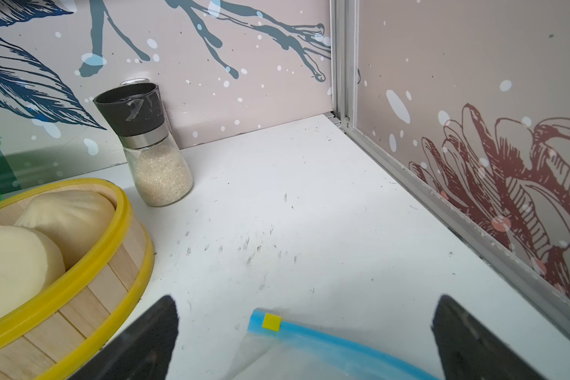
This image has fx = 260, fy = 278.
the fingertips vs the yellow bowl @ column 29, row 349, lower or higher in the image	Higher.
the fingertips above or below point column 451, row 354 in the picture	Above.
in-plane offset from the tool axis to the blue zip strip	0.9 cm to the left, then 10.2 cm down.
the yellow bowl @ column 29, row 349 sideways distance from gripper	17.3 cm to the left.
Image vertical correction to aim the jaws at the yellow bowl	Down.
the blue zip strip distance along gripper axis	5.7 cm.
